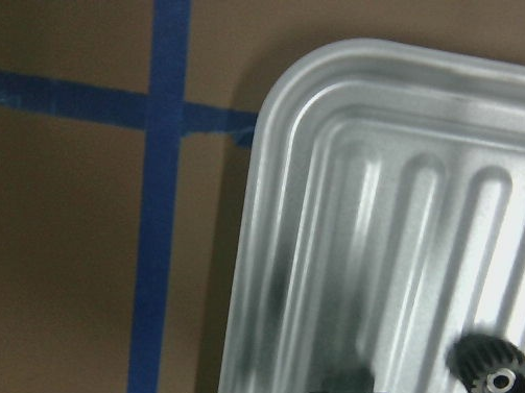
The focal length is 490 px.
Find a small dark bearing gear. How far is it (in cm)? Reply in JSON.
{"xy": [500, 379], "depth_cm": 15.0}
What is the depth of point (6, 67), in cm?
13.4
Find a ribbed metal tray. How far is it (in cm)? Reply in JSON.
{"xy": [439, 195], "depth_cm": 14.4}
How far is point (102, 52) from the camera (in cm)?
13.4
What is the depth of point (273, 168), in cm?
13.8
